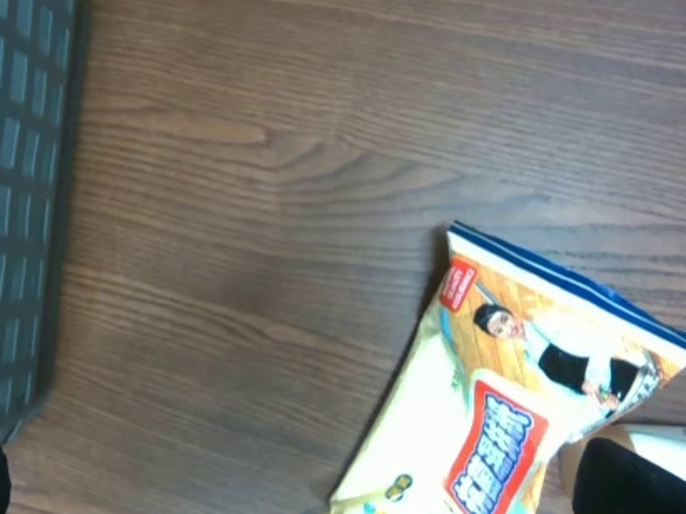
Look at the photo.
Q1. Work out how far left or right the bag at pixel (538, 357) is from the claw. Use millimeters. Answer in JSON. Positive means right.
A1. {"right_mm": 134}

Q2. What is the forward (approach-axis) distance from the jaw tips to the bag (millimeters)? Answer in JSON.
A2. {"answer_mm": 164}

